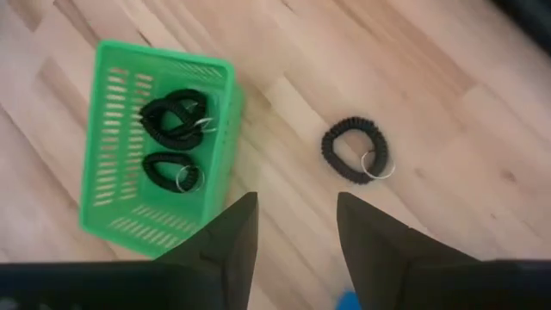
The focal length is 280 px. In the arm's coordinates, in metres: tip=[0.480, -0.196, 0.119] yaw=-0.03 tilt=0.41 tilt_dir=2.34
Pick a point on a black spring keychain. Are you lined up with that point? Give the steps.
Black spring keychain: at (360, 124)
Going straight down, the gripper lands at: (331, 169)
Offset right in the image ≈ 0.021 m
Offset up in the image ≈ 0.035 m
Image right, in the arm's axes = (cos(yaw), sin(yaw)) = (cos(-0.03), sin(-0.03)) = (1.000, -0.030)
Image up, in the arm's axes = (-sin(yaw), cos(yaw)) = (0.030, 1.000)
Move = offset right × image right + offset up × image up = 0.021 × (1.000, -0.030) + 0.035 × (0.030, 1.000) = (0.022, 0.034) m
New position = tip + move = (0.480, -0.196) + (0.022, 0.034) = (0.502, -0.162) m
Distance to move = √(0.022² + 0.034²) = 0.040 m
Lined up (within 0.02 m)? 0.040 ≥ 0.02, so no
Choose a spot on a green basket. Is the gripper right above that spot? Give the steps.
Green basket: at (146, 218)
Going straight down, the gripper lands at: (331, 169)
Offset right in the image ≈ -0.161 m
Offset up in the image ≈ -0.049 m
Image right, in the arm's axes = (cos(yaw), sin(yaw)) = (cos(-0.03), sin(-0.03)) = (1.000, -0.030)
Image up, in the arm's axes = (-sin(yaw), cos(yaw)) = (0.030, 1.000)
Move = offset right × image right + offset up × image up = -0.161 × (1.000, -0.030) + (-0.049) × (0.030, 1.000) = (-0.162, -0.044) m
New position = tip + move = (0.480, -0.196) + (-0.162, -0.044) = (0.318, -0.240) m
Distance to move = √((-0.162)² + (-0.044)²) = 0.168 m
Lined up (within 0.02 m)? 0.168 ≥ 0.02, so no
